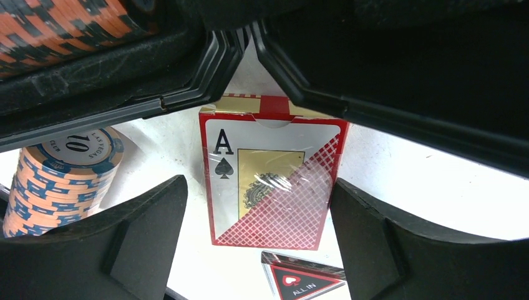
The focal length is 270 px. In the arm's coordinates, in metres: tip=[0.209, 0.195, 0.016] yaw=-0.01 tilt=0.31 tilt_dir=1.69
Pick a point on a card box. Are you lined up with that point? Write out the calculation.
Card box: pixel (269, 178)
Going straight down, the gripper lands at: (256, 182)
Error right in the image ≈ 0.007 m
Error up in the image ≈ 0.011 m
Image right, in the arm's axes = (cos(yaw), sin(yaw)) = (cos(-0.01), sin(-0.01)) = (1.000, -0.010)
Image up, in the arm's axes = (-sin(yaw), cos(yaw)) = (0.010, 1.000)
Move = error right * image right + error up * image up = 0.007 * (1.000, -0.010) + 0.011 * (0.010, 1.000) = (0.007, 0.011) m
Goal = tip + move = (0.209, 0.195) + (0.007, 0.011) = (0.216, 0.206) m
Distance to move = sqrt(0.007^2 + 0.011^2) = 0.013 m
Lined up (within 0.02 m)? 0.013 < 0.02, so yes
